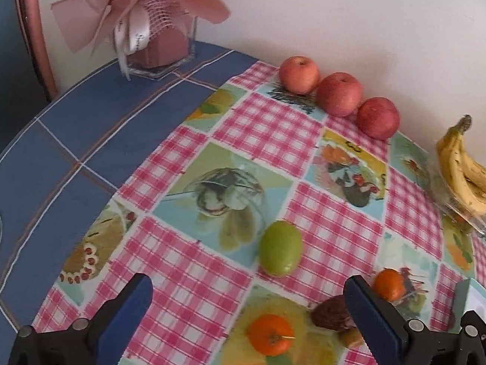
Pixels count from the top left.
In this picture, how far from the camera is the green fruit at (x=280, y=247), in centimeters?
18.6 centimeters
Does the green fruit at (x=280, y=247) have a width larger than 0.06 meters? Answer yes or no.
no
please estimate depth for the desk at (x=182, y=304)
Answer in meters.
0.183 meters
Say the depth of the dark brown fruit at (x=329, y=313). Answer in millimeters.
175 millimeters
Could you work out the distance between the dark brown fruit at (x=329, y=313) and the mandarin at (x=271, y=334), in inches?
2.2 inches
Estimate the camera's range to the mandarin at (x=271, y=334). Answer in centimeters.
15.6 centimeters
